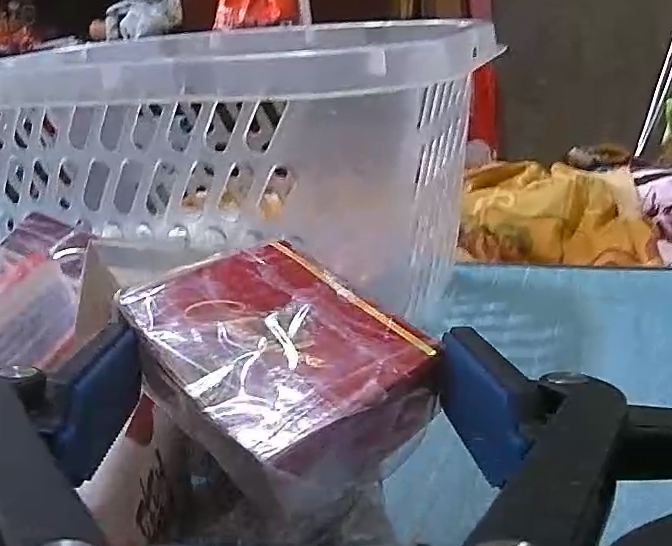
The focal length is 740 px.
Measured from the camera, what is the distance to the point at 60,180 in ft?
0.98

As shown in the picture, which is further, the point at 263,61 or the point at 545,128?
the point at 545,128

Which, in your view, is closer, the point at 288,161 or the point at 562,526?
the point at 562,526

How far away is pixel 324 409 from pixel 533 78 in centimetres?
270.0

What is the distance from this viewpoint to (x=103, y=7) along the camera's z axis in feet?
9.57

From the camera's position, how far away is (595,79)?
254.8cm

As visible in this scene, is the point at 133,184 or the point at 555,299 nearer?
the point at 133,184

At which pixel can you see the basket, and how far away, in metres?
(191, 136), 0.261 metres

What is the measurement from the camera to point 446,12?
2.62m

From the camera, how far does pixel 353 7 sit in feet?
7.96

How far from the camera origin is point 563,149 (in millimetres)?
2664

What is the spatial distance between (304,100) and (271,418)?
0.483 ft

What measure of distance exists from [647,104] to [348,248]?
2590 mm

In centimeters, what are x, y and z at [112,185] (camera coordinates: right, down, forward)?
(-8.9, -3.4, 28.8)

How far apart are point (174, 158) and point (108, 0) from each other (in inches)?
117.98

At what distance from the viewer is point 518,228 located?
108.4cm

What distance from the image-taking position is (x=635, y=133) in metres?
2.56

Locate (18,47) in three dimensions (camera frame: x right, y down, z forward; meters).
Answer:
(-1.359, -0.939, 2.884)

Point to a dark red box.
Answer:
(281,355)
